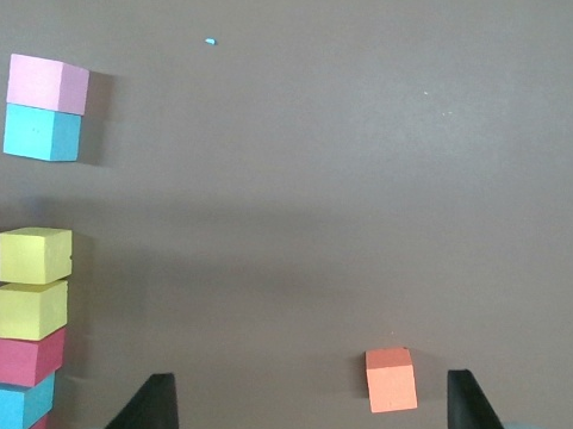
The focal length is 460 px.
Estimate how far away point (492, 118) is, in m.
0.605
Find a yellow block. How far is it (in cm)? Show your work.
Pixel: (35, 254)
Opposite edges: (35, 228), (35, 284)
Size in pixels = 284 − 228 = 56 px
Real size ≈ 7.2 cm
Distance = focal length × real size / size in pixels = 460 × 7.2 / 56 = 59.1 cm
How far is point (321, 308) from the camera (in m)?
0.638
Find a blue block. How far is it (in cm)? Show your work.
Pixel: (39, 135)
Opposite edges: (37, 159), (46, 109)
Size in pixels = √((46 − 37)² + (159 − 109)²) = 51 px
Real size ≈ 6.1 cm
Distance = focal length × real size / size in pixels = 460 × 6.1 / 51 = 55.0 cm
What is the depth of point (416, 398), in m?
0.587
